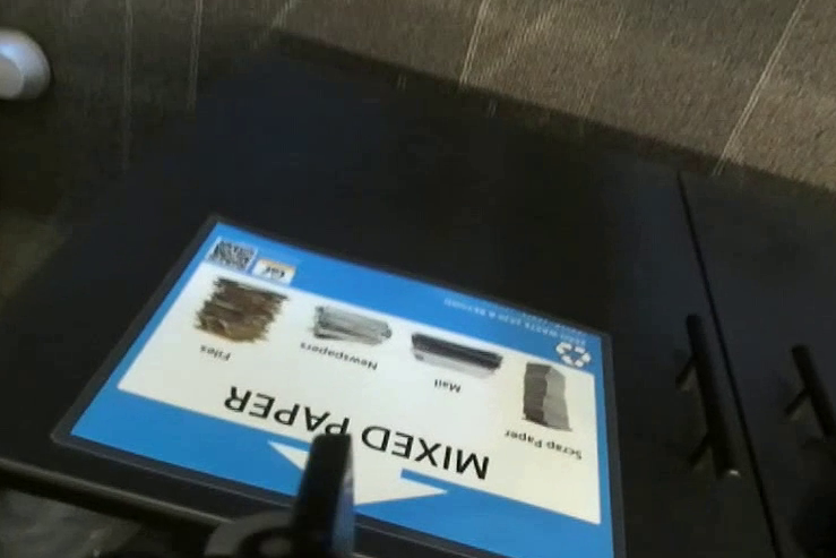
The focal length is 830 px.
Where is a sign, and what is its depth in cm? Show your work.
Location: (298, 344)
Opposite edges: (139, 331), (616, 470)
Span in the image = √((616 − 139)² + (470 − 331)²) = 497 px
Physical span ≈ 28.8 cm
Depth = focal length × physical span ÷ span in the image = 830 × 28.8 ÷ 497 = 48.1 cm
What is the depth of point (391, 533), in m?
0.410
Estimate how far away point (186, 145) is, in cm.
66.3
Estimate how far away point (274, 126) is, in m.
0.736
